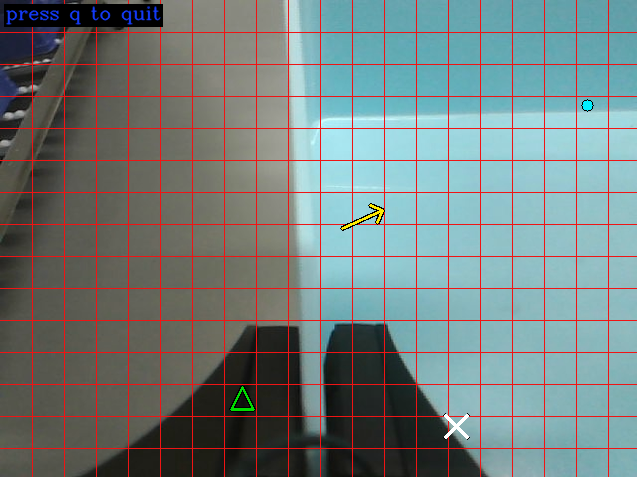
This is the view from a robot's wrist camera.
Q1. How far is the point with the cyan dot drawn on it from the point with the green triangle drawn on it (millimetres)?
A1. Around 272 millimetres.

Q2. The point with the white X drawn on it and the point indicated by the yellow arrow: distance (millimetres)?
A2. Around 100 millimetres.

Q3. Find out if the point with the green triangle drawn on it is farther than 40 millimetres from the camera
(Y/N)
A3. Y.

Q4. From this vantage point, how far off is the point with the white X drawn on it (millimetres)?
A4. Around 176 millimetres.

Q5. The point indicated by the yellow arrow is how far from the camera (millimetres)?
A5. Around 236 millimetres.

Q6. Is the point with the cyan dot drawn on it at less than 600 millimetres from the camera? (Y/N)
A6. Y.

